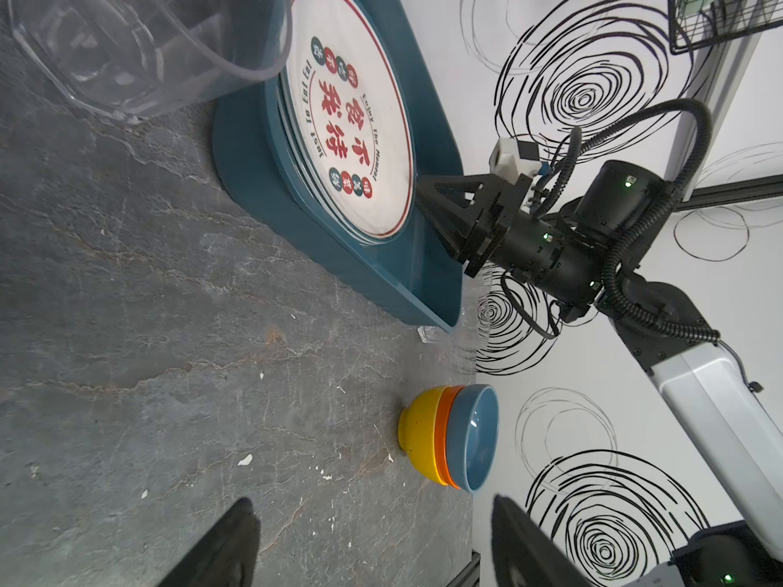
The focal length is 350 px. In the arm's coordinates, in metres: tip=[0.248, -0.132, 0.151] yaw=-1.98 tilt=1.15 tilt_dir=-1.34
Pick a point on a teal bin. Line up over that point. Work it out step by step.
Teal bin: pixel (404, 269)
Going straight down, the gripper lands at: (103, 446)
Offset right in the picture ~ 0.333 m
Offset up in the picture ~ 0.148 m
Picture right, in the arm's axes = (cos(yaw), sin(yaw)) = (cos(-1.98), sin(-1.98)) = (-0.398, -0.917)
Picture up, in the arm's axes = (-sin(yaw), cos(yaw)) = (0.917, -0.398)
Move = offset right * picture right + offset up * picture up = 0.333 * (-0.398, -0.917) + 0.148 * (0.917, -0.398) = (0.003, -0.364) m
New position = tip + move = (0.248, -0.132) + (0.003, -0.364) = (0.251, -0.496) m
Distance to move = sqrt(0.003**2 + (-0.364)**2) = 0.364 m
Already lined up (within 0.02 m)? 0.364 >= 0.02, so no
